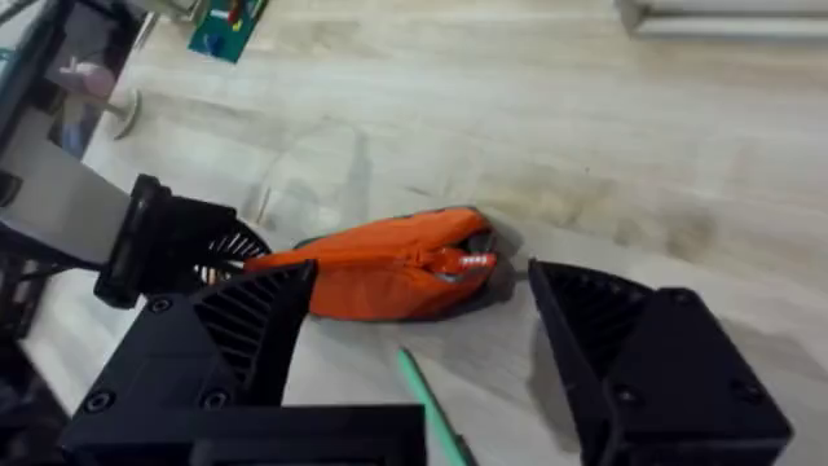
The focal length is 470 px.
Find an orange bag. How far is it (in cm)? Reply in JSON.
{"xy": [406, 264], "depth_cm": 33.4}
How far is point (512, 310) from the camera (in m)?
0.368
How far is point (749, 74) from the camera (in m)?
0.326
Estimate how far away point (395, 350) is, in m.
0.415
